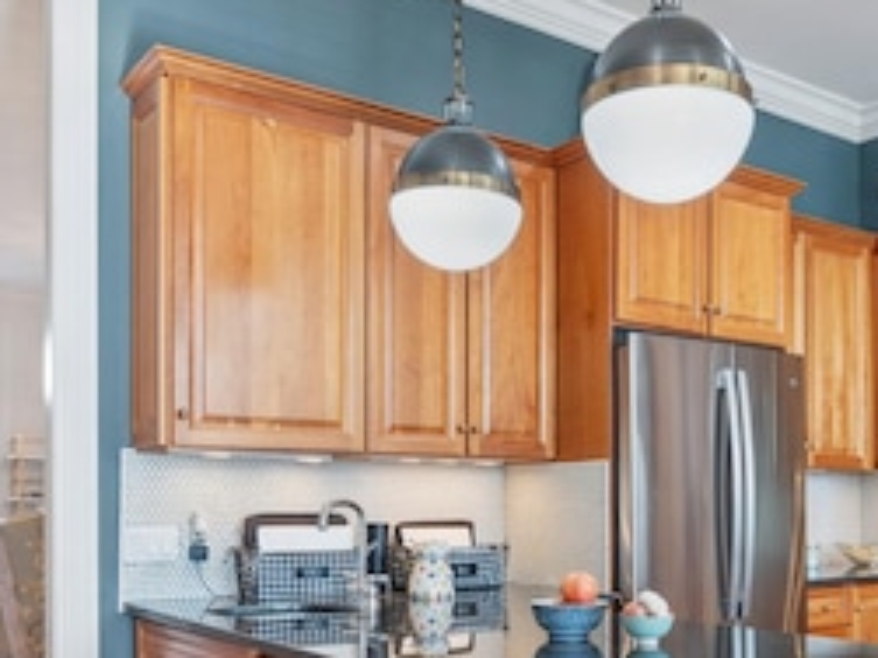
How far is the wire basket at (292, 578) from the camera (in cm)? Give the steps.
Endpoints: (237, 578), (362, 578)
True span: about 38.4 cm
Span in pixels = 362 - 237 = 125 px
Focal length: about 1040 px
Distance from the camera = focal length * true span / span in pixels = 1040 * 38.4 / 125 = 319.5 cm
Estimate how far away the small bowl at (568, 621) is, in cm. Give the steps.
Endpoints: (530, 606), (604, 611)
True span: about 15.1 cm
Span in pixels = sqrt((604 - 530)^2 + (611 - 606)^2) = 74 px
Distance from the camera = focal length * true span / span in pixels = 1040 * 15.1 / 74 = 212.2 cm
